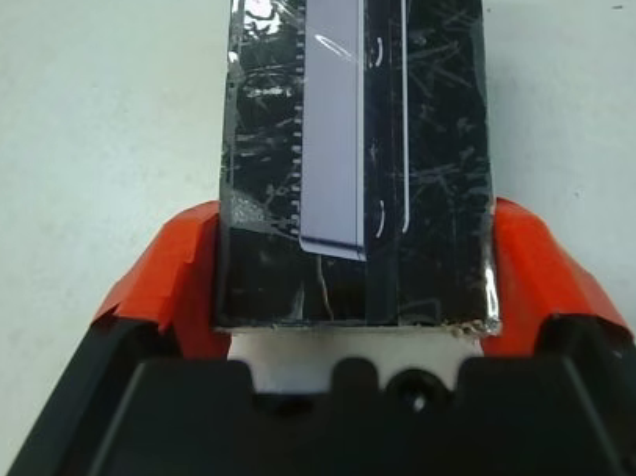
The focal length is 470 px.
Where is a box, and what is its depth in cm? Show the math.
Position in the image: (357, 174)
Edge pixels: (227, 97), (484, 97)
Apparent span = 484 - 227 = 257 px
Physical span ≈ 6.1 cm
Depth = focal length * physical span / apparent span = 470 * 6.1 / 257 = 11.2 cm
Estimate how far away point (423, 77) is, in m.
0.110
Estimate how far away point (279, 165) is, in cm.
10.9
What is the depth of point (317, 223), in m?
0.105
